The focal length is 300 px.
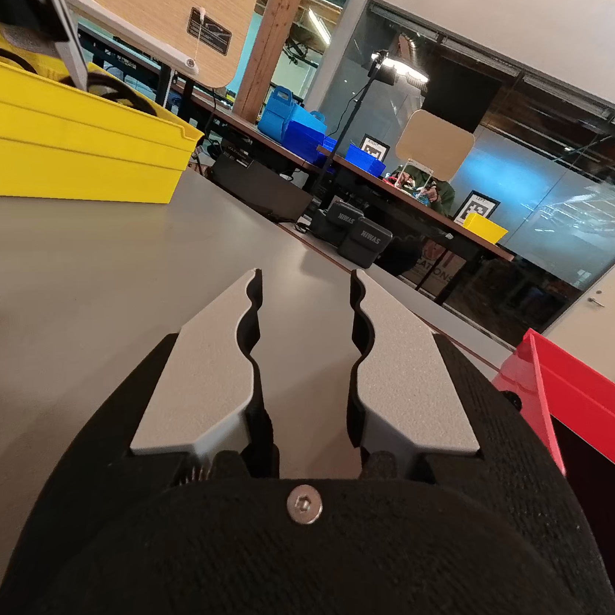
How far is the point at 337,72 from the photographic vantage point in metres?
3.523

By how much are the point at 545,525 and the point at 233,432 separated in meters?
0.061

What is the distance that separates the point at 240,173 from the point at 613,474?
2.421 feet

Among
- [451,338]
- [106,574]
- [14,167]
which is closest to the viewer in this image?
[106,574]

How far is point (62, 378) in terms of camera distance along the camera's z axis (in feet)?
0.510

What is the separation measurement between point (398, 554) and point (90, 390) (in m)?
0.170

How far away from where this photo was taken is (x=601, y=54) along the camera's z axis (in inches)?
103.59

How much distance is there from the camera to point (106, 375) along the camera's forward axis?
0.169 metres

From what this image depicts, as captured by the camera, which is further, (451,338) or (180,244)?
(451,338)

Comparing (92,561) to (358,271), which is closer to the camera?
(92,561)

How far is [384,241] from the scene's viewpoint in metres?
0.559

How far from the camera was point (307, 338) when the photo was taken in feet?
0.978

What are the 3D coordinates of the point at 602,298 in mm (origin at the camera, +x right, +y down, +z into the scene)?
(3165, -106, 3195)

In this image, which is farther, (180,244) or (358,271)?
(180,244)

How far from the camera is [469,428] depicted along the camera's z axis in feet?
0.220

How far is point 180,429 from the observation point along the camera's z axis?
2.63 inches

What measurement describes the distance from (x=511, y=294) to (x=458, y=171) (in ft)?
5.150

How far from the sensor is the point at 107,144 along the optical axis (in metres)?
0.280

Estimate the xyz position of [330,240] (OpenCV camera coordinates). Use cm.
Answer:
(4.9, -14.4, 62.8)

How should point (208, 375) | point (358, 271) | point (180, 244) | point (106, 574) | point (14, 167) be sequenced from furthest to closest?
point (180, 244), point (14, 167), point (358, 271), point (208, 375), point (106, 574)

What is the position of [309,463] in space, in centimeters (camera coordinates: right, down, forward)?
(0.1, 9.5, 18.5)

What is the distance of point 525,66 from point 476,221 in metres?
2.429

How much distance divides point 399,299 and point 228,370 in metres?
0.510
